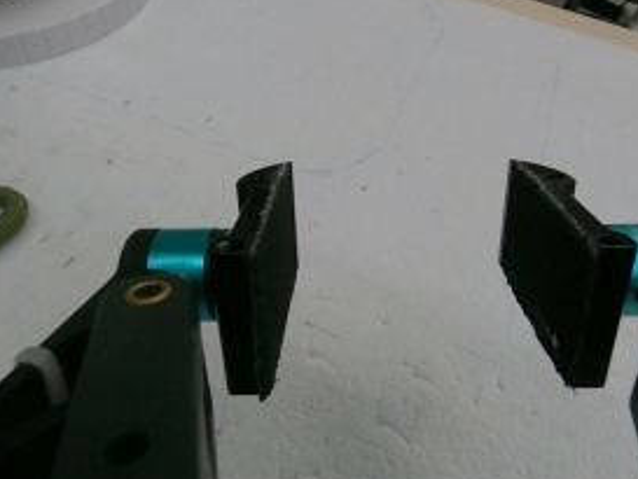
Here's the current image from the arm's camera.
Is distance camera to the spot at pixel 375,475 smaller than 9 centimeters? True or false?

False.

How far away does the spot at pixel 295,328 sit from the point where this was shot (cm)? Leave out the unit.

16.7

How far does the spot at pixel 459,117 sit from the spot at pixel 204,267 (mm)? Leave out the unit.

191

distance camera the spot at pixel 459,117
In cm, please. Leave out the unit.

24.2

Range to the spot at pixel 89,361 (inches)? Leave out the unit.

2.5

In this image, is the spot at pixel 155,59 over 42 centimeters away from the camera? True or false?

False.

